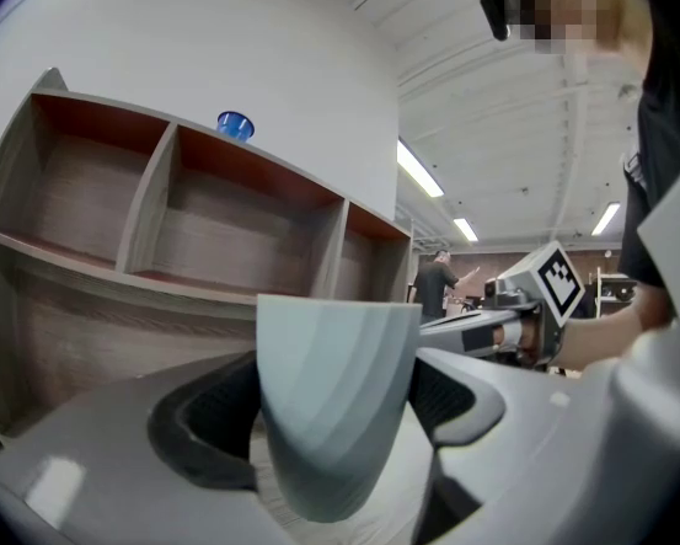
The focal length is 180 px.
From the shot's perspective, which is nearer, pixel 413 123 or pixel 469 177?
pixel 413 123

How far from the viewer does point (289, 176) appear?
28.7 centimetres

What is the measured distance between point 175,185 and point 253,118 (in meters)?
0.25

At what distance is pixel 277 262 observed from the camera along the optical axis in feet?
1.28

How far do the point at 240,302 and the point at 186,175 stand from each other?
27.0 cm

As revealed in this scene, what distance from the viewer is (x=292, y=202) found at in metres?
0.39

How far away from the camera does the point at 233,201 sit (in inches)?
12.65

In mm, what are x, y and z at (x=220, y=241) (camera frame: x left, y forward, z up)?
(228, 313, 58)

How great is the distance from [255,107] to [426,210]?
3.91m

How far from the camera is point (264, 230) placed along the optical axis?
36.9cm

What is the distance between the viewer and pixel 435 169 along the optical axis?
227.7 cm

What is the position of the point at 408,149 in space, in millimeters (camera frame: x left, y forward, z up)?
(-682, 1546, 1186)

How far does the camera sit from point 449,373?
0.239 ft

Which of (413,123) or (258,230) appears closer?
(258,230)

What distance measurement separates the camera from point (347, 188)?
530mm

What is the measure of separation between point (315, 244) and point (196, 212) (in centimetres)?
24.7

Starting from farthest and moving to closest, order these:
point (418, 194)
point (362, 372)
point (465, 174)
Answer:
point (418, 194)
point (465, 174)
point (362, 372)

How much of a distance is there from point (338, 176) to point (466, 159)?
97.62 inches

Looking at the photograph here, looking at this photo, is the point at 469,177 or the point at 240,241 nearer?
the point at 240,241

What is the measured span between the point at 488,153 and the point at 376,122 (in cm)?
215.7

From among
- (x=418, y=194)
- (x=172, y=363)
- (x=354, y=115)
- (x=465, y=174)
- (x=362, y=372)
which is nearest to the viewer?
(x=362, y=372)

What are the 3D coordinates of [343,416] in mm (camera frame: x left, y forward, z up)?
(-2, 75, -67)

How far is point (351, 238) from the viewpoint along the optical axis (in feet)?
1.73
